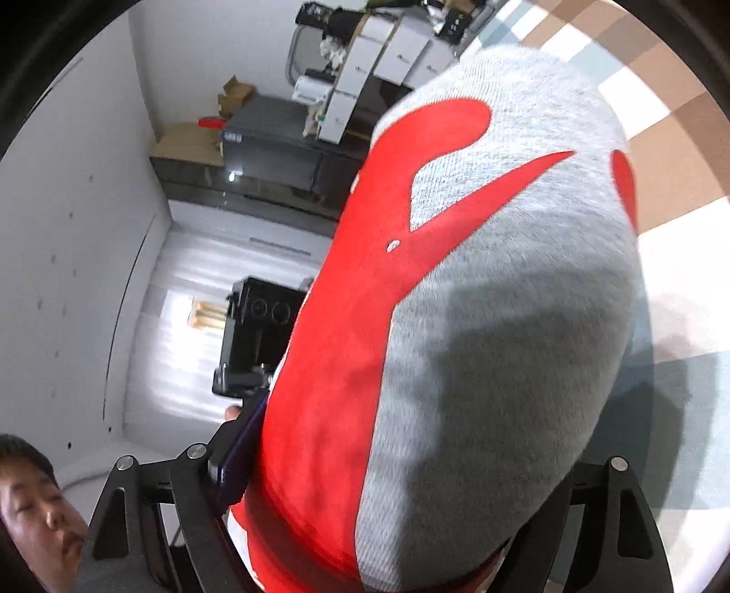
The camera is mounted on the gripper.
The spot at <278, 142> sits 1.6 meters from the camera.
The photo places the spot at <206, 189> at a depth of 2.2 meters.
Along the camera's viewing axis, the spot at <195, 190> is 2.2 meters out.
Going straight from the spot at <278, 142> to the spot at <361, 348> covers 2.0 meters.
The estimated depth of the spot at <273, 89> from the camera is 1.5 meters.
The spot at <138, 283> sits 2.4 meters from the camera.
